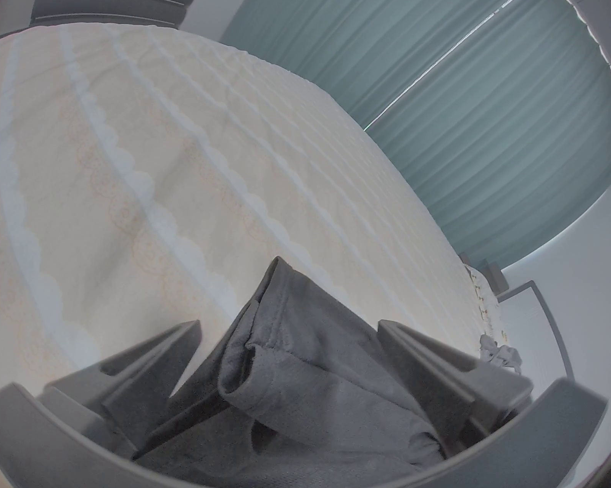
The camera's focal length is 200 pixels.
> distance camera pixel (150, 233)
About 3.7 inches.
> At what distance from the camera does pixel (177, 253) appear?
About 4.0 inches.
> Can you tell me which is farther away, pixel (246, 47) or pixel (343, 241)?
Pixel (246, 47).
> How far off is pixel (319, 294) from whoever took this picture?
About 6.0 inches.
